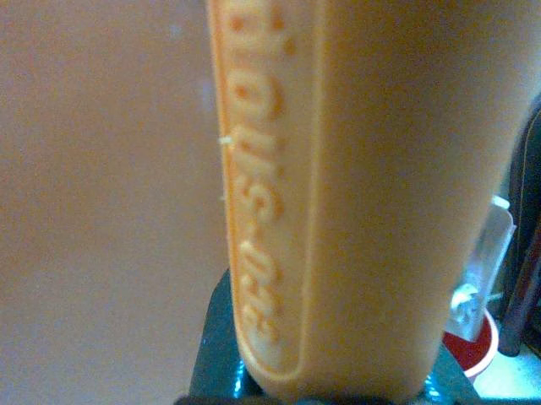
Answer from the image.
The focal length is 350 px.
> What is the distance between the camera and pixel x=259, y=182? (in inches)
Approximately 2.2 in.
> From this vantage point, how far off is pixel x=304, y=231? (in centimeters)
Approximately 5.4 cm.
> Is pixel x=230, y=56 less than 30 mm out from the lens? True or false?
False.
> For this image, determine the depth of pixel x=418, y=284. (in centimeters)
Approximately 5.4 cm.
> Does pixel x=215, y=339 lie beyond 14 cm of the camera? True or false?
False.
